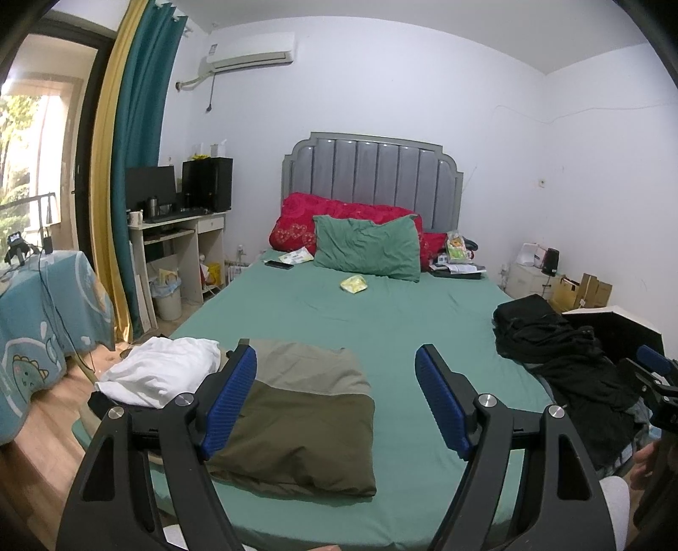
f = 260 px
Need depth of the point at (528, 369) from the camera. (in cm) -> 62.1 centimeters
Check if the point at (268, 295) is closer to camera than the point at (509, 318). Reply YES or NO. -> NO
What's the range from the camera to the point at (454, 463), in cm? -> 36.7 centimeters
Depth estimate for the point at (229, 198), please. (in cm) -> 186.1 centimeters
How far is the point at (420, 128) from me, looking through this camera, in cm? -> 176.7 centimeters
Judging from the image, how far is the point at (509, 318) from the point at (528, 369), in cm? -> 22.5 centimeters
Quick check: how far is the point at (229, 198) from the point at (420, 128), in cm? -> 160.7 centimeters
